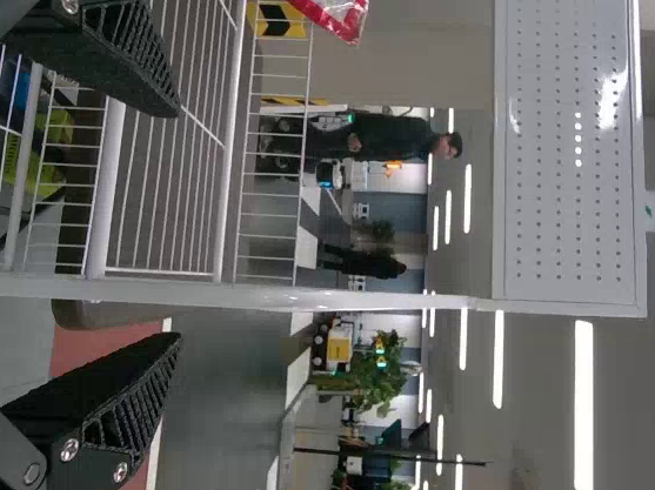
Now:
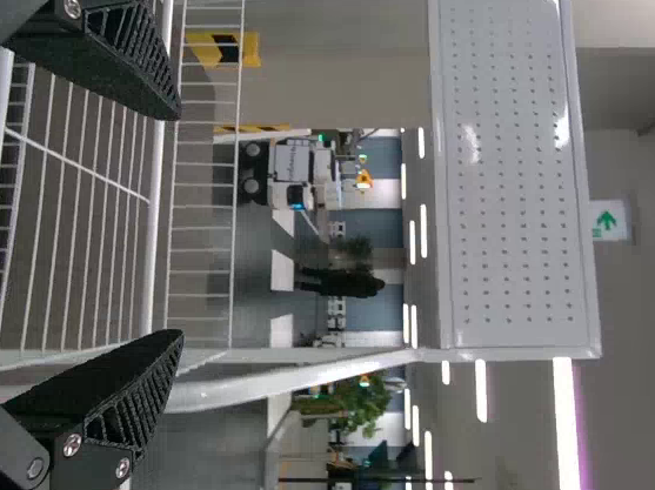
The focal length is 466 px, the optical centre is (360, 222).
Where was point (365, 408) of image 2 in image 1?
[380, 388]
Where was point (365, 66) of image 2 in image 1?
[408, 45]
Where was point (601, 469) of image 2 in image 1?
[617, 458]
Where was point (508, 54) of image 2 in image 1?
[572, 32]
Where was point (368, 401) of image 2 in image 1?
[384, 381]
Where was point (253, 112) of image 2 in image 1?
[293, 87]
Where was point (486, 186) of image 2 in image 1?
[543, 157]
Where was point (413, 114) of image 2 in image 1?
[451, 95]
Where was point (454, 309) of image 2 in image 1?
[508, 270]
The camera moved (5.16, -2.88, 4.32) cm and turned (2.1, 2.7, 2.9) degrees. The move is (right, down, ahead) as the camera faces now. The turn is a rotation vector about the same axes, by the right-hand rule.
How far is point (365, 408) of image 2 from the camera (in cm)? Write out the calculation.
In image 1: (380, 388)
Lens distortion: small
With the camera's turn undone = (380, 388) rotated by (-2.1, -2.7, -2.9) degrees = (367, 407)
Shift in x = 367 - 365 = 2 px, too small to triangulate
Depth by eye ≈ 840.1 cm
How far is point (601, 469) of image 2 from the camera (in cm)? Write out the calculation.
In image 1: (617, 458)
Lens distortion: small
With the camera's turn undone = (617, 458) rotated by (-2.1, -2.7, -2.9) degrees = (605, 461)
Shift in y = 461 - 469 = -8 px, too small to triangulate
Depth by eye ≈ 286.3 cm
